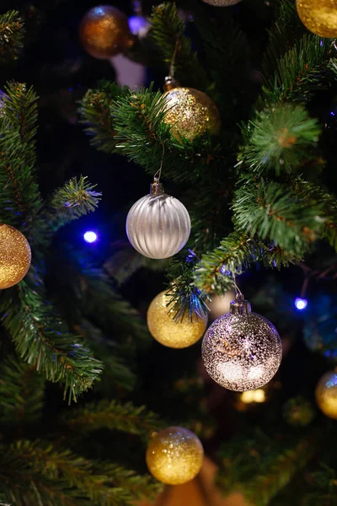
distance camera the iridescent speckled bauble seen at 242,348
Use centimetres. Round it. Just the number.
57
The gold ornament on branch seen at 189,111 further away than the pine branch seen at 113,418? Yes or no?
No.
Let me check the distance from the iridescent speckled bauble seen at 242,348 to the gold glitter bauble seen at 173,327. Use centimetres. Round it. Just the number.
10
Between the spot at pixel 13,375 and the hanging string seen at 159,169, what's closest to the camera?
hanging string seen at 159,169
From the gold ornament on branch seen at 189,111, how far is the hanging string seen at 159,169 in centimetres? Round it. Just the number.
7
